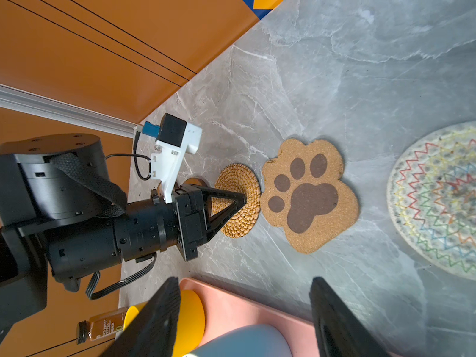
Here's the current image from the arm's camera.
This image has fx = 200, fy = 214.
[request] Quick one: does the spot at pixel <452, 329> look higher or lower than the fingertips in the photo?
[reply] lower
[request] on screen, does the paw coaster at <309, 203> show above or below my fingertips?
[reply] above
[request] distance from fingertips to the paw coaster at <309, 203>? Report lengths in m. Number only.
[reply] 0.149
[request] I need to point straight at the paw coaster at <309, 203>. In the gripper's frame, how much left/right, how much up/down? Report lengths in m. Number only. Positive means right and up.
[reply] 0.071, -0.043
